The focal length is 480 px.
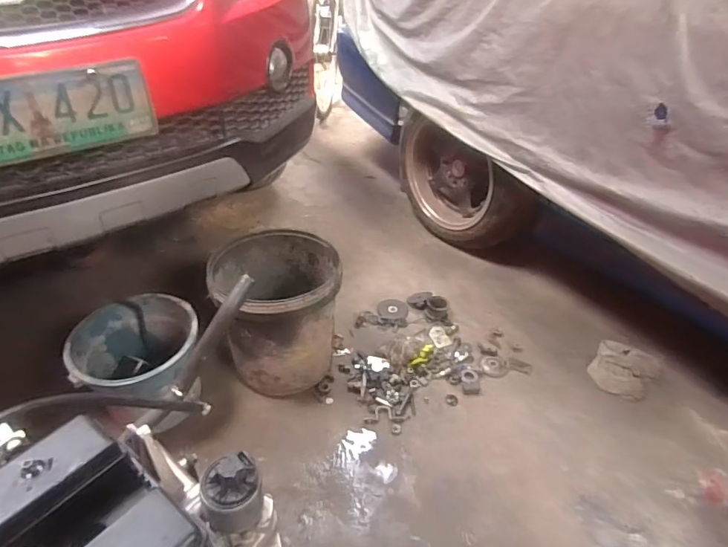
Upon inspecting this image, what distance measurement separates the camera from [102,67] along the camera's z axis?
866mm

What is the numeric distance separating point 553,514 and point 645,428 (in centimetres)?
34.3

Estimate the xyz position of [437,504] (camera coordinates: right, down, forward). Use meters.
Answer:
(0.156, 0.490, 1.020)

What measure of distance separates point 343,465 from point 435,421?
253 millimetres

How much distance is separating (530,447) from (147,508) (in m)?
0.987

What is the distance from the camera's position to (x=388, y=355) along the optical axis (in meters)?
1.328

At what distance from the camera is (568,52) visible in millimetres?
1203

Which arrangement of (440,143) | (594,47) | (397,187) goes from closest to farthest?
(594,47) < (440,143) < (397,187)

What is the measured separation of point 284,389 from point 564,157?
3.027 ft

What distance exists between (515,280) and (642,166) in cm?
53.6

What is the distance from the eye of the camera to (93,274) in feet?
5.065

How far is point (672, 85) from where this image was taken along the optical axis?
41.57 inches

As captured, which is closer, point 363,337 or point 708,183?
point 708,183

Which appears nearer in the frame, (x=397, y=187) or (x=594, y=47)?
(x=594, y=47)

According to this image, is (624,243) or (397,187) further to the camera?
(397,187)

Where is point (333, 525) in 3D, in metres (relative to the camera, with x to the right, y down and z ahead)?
(-0.061, 0.511, 0.974)

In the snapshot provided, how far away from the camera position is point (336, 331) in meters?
1.394

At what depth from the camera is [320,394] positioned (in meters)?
1.219

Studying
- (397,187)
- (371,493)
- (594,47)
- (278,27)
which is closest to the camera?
(371,493)

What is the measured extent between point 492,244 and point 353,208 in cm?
63.8

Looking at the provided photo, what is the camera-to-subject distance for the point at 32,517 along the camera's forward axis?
1.226 ft

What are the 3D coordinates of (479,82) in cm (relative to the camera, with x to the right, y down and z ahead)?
(34.5, -57.1, 143.3)

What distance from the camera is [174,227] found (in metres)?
1.660
